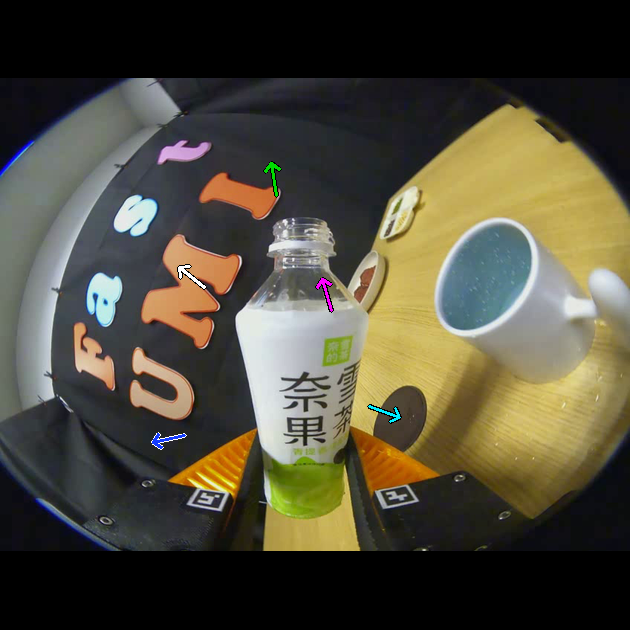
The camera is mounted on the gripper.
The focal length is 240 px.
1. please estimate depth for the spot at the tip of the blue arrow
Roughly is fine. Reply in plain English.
The depth of the spot at the tip of the blue arrow is 27 in.
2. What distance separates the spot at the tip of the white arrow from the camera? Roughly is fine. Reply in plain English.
From where the picture was taken, the spot at the tip of the white arrow is about 28 in away.
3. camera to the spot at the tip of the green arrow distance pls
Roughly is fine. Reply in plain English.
From the lens, the spot at the tip of the green arrow is about 30 in away.
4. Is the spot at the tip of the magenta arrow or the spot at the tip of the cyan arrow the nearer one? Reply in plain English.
From the camera's viewpoint, the closer of the spot at the tip of the magenta arrow and the spot at the tip of the cyan arrow is the spot at the tip of the magenta arrow.
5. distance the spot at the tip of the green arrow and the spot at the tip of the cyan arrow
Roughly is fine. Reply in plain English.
The distance separating the spot at the tip of the green arrow and the spot at the tip of the cyan arrow is roughly 39 in.
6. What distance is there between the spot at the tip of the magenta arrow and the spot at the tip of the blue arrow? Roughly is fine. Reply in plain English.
The spot at the tip of the magenta arrow and the spot at the tip of the blue arrow are 42 in apart.
